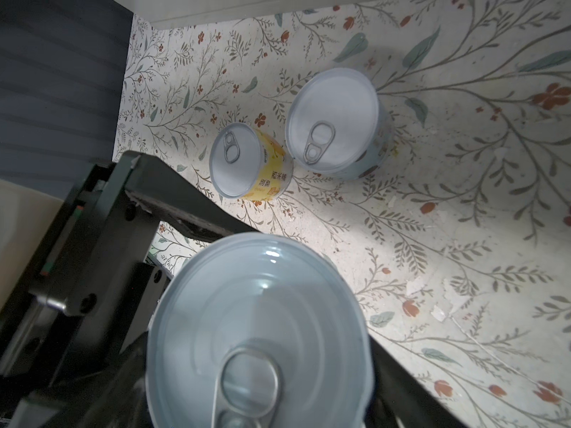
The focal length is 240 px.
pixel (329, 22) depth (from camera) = 26 cm
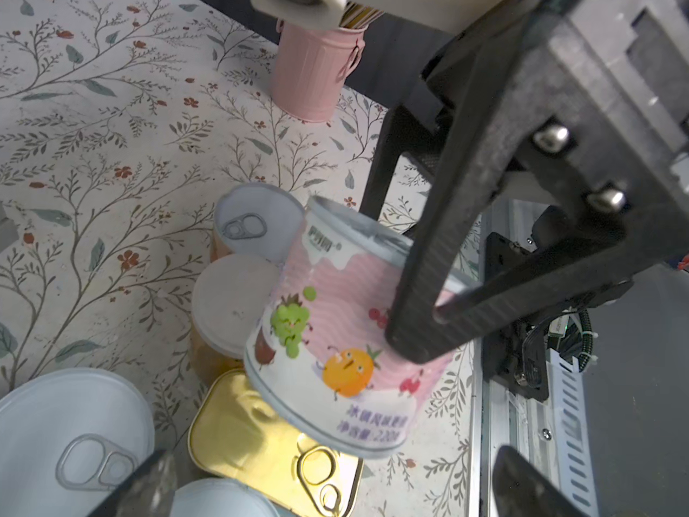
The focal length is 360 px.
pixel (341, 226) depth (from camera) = 11 cm
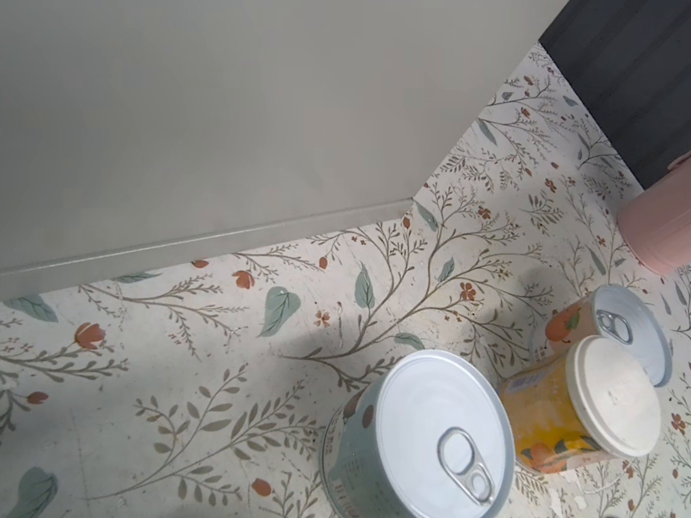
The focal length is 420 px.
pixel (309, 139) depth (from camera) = 20 cm
